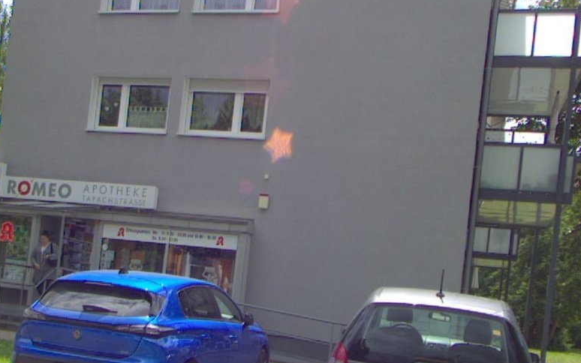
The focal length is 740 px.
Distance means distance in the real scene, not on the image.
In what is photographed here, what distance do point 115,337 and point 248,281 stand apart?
388 inches

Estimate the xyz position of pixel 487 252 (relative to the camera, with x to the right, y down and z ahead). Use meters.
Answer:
(7.14, 2.55, 27.76)

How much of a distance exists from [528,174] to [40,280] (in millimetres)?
10856

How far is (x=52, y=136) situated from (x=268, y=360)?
410 inches

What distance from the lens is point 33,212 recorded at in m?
15.5

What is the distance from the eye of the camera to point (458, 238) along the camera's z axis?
51.4 feet

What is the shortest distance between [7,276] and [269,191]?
6.87 m

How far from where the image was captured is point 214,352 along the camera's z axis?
25.3 ft

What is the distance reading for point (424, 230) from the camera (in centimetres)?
1583

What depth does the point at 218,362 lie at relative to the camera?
7834 mm

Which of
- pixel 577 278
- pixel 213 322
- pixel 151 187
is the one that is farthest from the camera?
pixel 577 278

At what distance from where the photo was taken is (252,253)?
54.0 ft

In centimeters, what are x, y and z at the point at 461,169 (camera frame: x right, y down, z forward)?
(349, -18, 1592)

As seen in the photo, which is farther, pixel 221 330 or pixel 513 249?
pixel 513 249

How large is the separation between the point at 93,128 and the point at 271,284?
5.85 meters

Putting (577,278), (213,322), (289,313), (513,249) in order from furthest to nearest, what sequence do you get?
(577,278)
(513,249)
(289,313)
(213,322)

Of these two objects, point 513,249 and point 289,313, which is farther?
point 513,249

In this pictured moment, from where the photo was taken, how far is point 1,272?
15698 mm

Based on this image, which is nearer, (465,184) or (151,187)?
(465,184)

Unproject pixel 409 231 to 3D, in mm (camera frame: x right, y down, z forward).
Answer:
(2462, 1033, 15889)

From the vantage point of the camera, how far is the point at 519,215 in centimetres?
1780

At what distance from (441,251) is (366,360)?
10396 millimetres

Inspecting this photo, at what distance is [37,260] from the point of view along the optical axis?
16404mm
